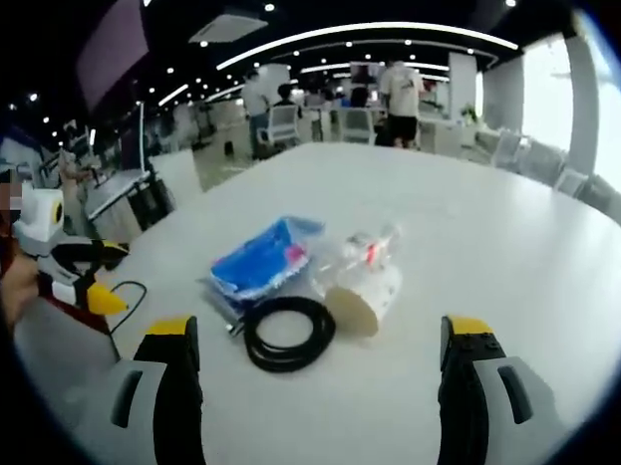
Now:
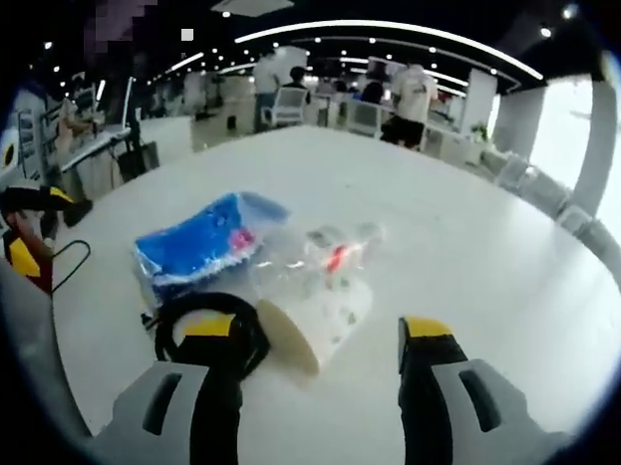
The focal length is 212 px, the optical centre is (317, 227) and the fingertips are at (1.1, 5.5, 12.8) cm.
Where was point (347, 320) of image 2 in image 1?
[388, 291]
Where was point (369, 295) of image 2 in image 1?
[399, 274]
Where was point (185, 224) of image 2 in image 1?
[247, 249]
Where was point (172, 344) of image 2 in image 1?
[260, 341]
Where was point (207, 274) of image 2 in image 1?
[275, 284]
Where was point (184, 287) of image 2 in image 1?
[260, 297]
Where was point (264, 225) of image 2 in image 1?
[310, 240]
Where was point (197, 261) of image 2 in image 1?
[265, 275]
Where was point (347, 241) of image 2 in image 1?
[376, 240]
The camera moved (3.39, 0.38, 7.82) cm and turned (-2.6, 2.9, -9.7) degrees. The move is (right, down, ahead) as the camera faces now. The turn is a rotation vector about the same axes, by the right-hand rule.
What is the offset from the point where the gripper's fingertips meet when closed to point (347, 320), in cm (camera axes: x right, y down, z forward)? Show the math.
Match in image 1: (388, 291)
Lens distortion: small
With the camera's turn undone = (388, 291) rotated by (2.6, -2.9, 9.7) degrees = (365, 290)
Disparity in y = 290 − 320 = -30 px
Pixels from centre = 290 − 227 = 63 px
Depth = (focal length × move down − pixels from centre × move ahead) ÷ disparity = (212 × 0.38 − 63 × 7.82) ÷ (-30) = (80.56 − 492.66) ÷ (-30) = -412.1 ÷ (-30) = 13.7 cm
Right of the camera ≈ 2.1 cm
Down from the camera ≈ 6.5 cm
Offset = (right, down, depth) − fingertips = (2.1, 6.5, 13.7) − (1.1, 5.5, 12.8) = (1.0, 1.0, 0.9) cm
Between the fingers? maybe
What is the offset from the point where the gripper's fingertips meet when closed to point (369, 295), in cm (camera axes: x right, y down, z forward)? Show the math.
Match in image 1: (399, 274)
Lens distortion: too large to triangulate
Depth by eye ≈ 17.0 cm
Right of the camera ≈ 4.4 cm
Down from the camera ≈ 5.8 cm
Offset = (right, down, depth) − fingertips = (4.4, 5.8, 17.0) − (1.1, 5.5, 12.8) = (3.3, 0.3, 4.2) cm
Between the fingers? no
